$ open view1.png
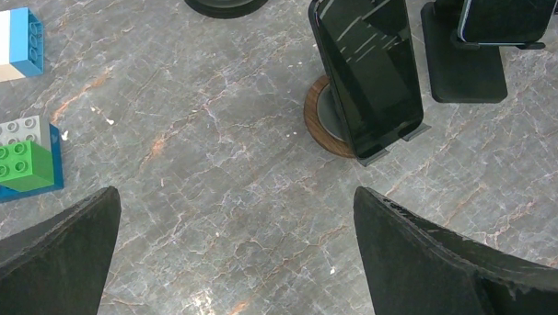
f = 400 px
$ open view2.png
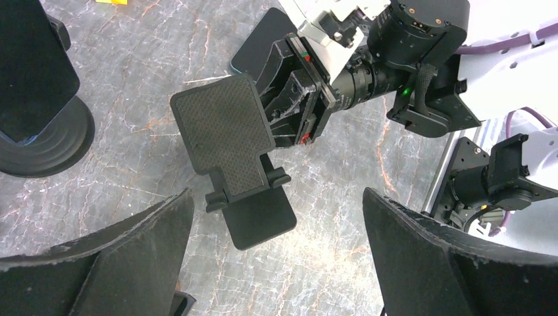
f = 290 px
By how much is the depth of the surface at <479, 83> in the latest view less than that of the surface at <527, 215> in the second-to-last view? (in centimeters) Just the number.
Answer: 13.2
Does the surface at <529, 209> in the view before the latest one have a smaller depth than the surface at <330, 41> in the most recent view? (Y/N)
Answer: N.
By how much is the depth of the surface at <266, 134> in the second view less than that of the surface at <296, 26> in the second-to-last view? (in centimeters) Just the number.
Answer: 19.2
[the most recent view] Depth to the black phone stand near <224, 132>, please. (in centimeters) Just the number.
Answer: 22.8
